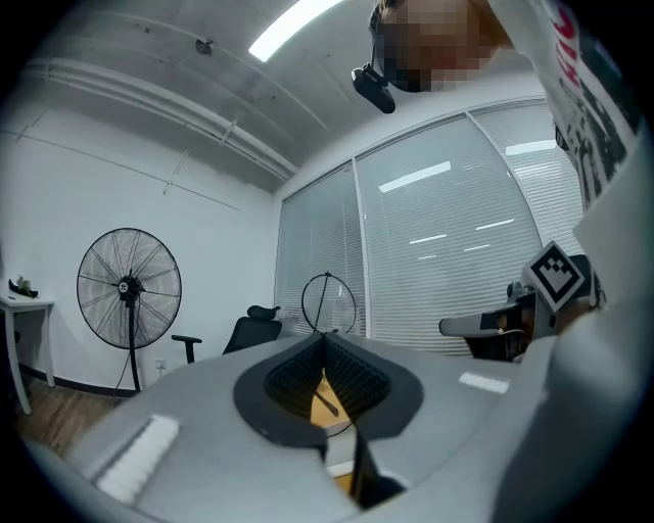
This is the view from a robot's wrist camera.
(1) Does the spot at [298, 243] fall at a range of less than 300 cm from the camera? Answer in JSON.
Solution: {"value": true}
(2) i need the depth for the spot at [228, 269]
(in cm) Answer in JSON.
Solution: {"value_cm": 153}
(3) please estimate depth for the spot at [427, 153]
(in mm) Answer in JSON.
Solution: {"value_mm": 902}
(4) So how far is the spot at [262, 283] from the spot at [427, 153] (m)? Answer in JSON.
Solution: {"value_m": 2.07}
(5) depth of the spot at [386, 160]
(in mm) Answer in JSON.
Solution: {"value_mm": 1127}
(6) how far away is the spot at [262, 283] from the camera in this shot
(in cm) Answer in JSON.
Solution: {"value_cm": 177}
